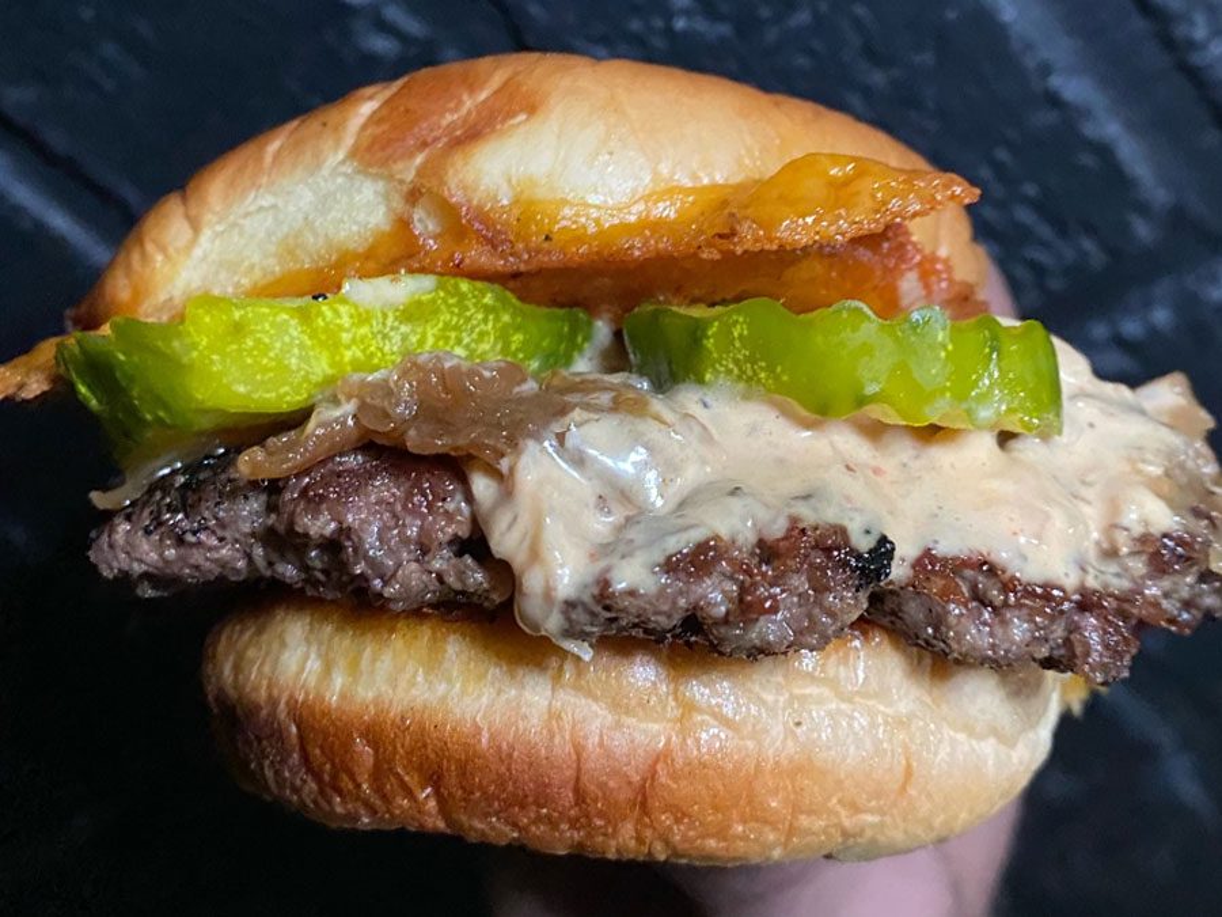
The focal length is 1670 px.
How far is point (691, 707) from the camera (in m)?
0.181
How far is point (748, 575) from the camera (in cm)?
17.2
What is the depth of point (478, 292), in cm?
18.6
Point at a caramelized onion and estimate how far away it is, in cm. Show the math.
Pixel: (437, 410)
Endpoints: (238, 459), (633, 386)
Span in the image = sqrt((633 - 238)^2 + (459 - 386)^2) = 402 px
Real span ≈ 4.3 cm
Distance from the camera = focal length * real span / span in the image = 1670 * 4.3 / 402 = 17.9 cm
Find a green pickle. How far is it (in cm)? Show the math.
Pixel: (298, 352)
Endpoints: (73, 385), (583, 311)
Span in the image = sqrt((583 - 73)^2 + (385 - 311)^2) = 515 px
Real span ≈ 5.6 cm
Distance from the camera = focal length * real span / span in the image = 1670 * 5.6 / 515 = 18.2 cm
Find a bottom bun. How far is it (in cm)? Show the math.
Pixel: (618, 739)
Endpoints: (211, 705), (1039, 760)
Span in the image = sqrt((1039 - 211)^2 + (760 - 705)^2) = 830 px
Real span ≈ 9.1 cm
Distance from the camera = focal length * real span / span in the image = 1670 * 9.1 / 830 = 18.3 cm
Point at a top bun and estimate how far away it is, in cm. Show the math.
Pixel: (479, 177)
Endpoints: (133, 231), (955, 177)
Span in the image = sqrt((955 - 133)^2 + (231 - 177)^2) = 824 px
Real span ≈ 9.4 cm
Distance from the camera = focal length * real span / span in the image = 1670 * 9.4 / 824 = 19.1 cm
